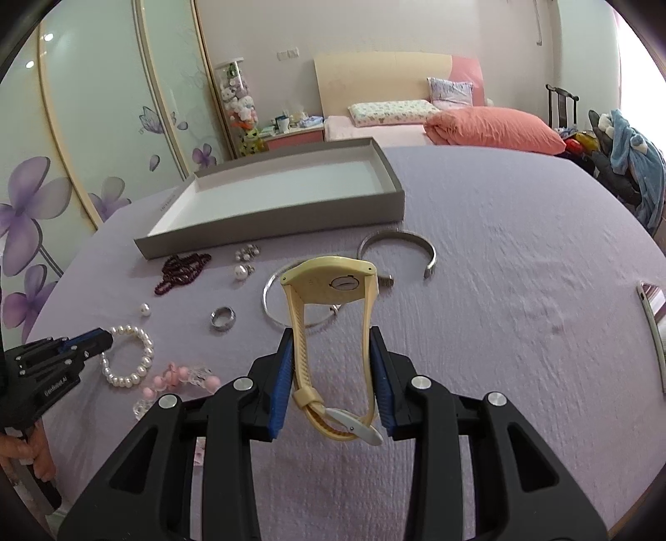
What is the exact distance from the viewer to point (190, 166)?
55.92 inches

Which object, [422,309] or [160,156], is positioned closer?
[422,309]

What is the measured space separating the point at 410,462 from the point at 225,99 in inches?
89.87

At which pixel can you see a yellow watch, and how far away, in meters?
[333, 283], 0.119 meters

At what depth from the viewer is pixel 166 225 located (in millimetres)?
326

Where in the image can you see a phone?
[652, 321]

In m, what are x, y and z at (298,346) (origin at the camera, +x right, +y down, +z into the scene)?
(-0.015, 0.034, 0.111)

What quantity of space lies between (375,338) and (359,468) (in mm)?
77

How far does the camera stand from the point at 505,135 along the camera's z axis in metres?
0.874

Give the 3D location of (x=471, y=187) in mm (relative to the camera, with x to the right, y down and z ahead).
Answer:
(184, -109, 290)

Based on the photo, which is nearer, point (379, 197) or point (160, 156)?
point (379, 197)

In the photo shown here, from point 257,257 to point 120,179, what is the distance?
3.837ft

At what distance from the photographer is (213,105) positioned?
169.8 cm

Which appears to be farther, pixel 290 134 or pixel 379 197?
pixel 290 134

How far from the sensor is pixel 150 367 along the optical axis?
0.541 ft

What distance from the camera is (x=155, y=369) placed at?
16.3 cm

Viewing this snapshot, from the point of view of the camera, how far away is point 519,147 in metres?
0.884

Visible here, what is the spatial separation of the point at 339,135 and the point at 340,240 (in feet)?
4.999

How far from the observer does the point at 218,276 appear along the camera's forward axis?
23.3 centimetres

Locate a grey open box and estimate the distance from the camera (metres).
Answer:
[283,217], 0.242 metres
